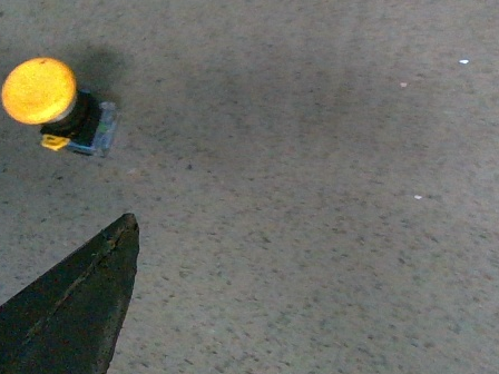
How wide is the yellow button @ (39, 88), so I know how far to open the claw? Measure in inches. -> 1.5 in
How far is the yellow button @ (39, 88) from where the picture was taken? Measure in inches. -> 9.3 in
